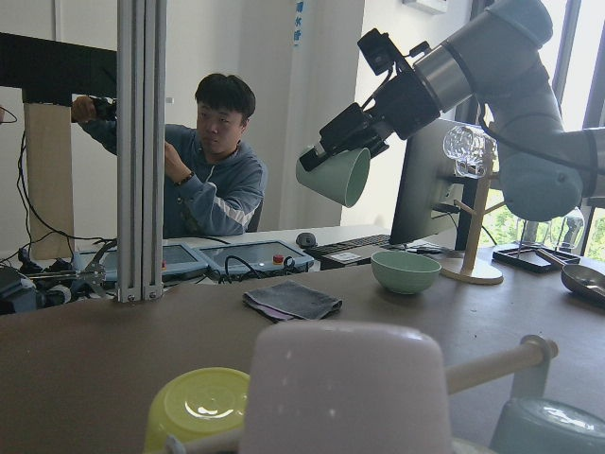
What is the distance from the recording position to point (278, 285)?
78.6 cm

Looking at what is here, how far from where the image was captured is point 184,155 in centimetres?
144.4

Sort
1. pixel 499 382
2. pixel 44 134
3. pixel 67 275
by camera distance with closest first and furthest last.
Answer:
pixel 499 382
pixel 67 275
pixel 44 134

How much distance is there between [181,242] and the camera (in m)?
1.395

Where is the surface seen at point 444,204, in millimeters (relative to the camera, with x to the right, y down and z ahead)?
(395, -69, 1225)

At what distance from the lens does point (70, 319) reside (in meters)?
0.614

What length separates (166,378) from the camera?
497 millimetres

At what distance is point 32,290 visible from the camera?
68.0cm

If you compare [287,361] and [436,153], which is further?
[436,153]

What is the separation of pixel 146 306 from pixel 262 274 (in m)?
0.479

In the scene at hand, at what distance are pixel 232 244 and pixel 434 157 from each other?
0.629m

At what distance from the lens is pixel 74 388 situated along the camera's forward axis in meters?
0.465

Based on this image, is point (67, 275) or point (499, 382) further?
point (67, 275)

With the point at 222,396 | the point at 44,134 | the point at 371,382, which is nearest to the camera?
the point at 371,382

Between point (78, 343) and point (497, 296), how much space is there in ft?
2.425

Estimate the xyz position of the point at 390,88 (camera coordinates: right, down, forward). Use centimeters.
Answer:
(10.7, -17.3, 53.8)

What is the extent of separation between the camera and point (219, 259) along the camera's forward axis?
118.0 cm

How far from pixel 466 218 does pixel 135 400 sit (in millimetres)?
1028

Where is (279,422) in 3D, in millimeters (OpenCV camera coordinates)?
(-8, 61, 140)

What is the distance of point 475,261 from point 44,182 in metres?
1.060

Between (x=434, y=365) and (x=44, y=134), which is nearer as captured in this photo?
(x=434, y=365)

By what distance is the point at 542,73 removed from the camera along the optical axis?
0.518 metres

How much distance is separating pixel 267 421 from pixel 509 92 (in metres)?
0.518
